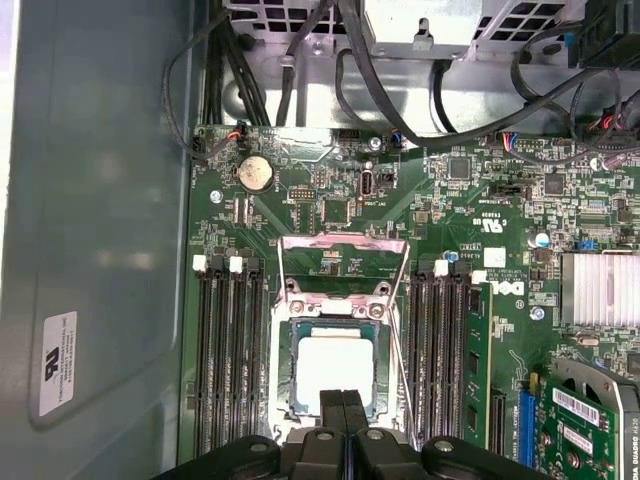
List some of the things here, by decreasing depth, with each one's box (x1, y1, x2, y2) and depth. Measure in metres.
1. black cable: [276, 0, 335, 126], 0.256 m
2. black cable: [335, 49, 372, 130], 0.252 m
3. black cable: [432, 60, 458, 133], 0.250 m
4. green computer motherboard: [179, 128, 640, 478], 0.232 m
5. black cable: [510, 23, 580, 129], 0.227 m
6. silver heat sink: [562, 254, 640, 327], 0.227 m
7. black cable: [569, 70, 640, 154], 0.221 m
8. black cable: [161, 11, 232, 160], 0.221 m
9. black cable: [338, 0, 598, 150], 0.170 m

